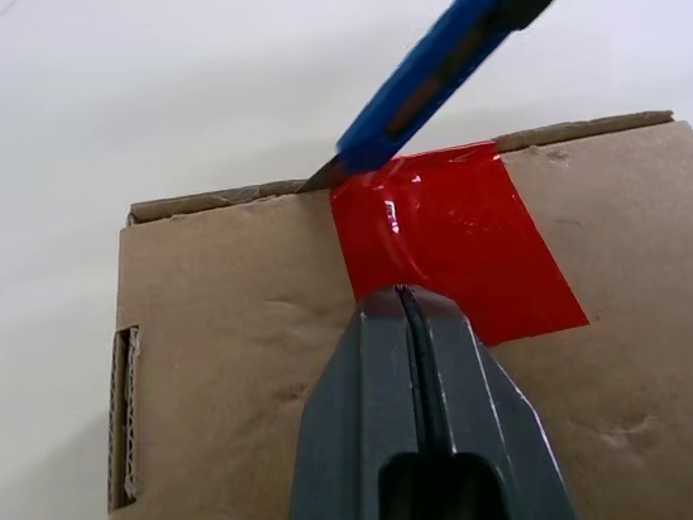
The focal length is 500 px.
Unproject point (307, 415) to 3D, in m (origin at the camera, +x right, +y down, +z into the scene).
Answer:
(-0.006, 0.023, 0.072)

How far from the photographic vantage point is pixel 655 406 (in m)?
0.090

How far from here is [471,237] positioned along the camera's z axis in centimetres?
11.1

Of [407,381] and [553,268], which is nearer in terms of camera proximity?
[407,381]

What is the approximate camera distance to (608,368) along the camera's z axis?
0.095 m

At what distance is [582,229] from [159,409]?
3.92 inches

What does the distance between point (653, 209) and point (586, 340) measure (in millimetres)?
43

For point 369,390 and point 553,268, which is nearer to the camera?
point 369,390

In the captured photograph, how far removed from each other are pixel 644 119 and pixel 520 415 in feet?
0.363

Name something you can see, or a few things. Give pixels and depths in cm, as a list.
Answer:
- box [280, 348]: 9.7 cm
- slim blue cutter [438, 61]: 10.3 cm
- red tape [455, 239]: 11.1 cm

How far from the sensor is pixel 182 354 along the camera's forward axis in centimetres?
10.0

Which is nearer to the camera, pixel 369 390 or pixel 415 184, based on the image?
pixel 369 390

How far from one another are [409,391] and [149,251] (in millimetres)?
74

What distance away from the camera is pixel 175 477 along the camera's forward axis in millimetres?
85

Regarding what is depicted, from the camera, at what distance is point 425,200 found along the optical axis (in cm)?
11.7

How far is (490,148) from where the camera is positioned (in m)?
0.129

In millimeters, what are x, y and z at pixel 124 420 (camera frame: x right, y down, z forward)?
(-41, 30, 92)

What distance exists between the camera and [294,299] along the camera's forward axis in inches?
4.01
